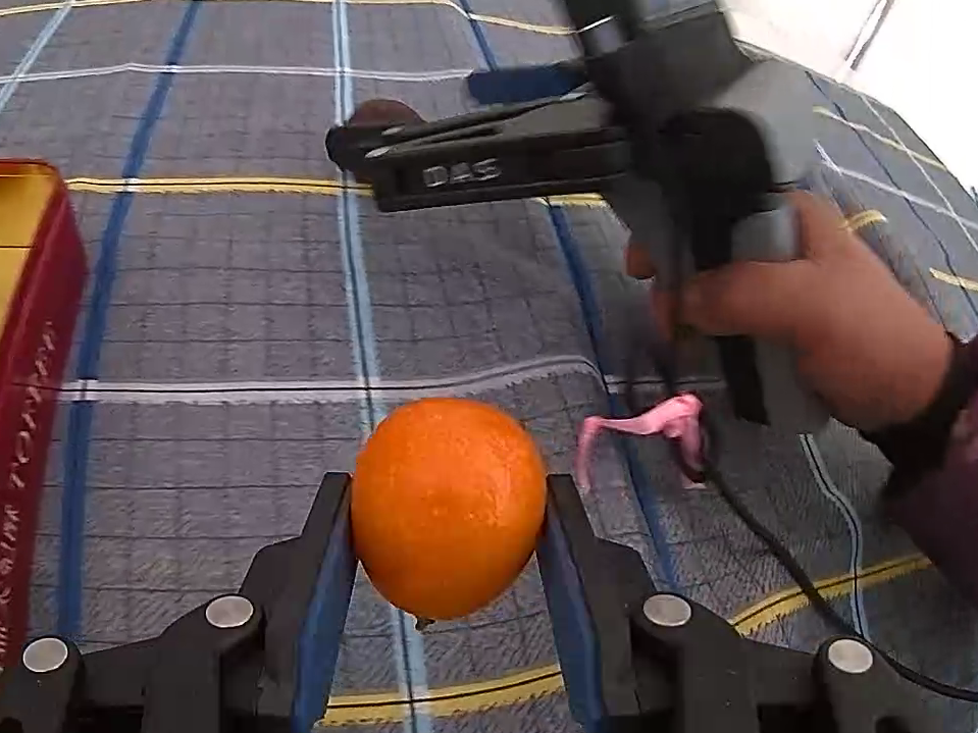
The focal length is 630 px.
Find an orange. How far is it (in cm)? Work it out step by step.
Pixel: (451, 474)
Edge pixels: (351, 508), (544, 508)
Size in the image = 544 − 351 = 193 px
Physical size ≈ 3.3 cm
Distance = focal length × physical size / size in the image = 630 × 3.3 / 193 = 10.8 cm
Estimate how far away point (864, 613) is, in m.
0.203
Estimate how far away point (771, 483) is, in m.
0.233
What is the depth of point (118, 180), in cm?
25.5
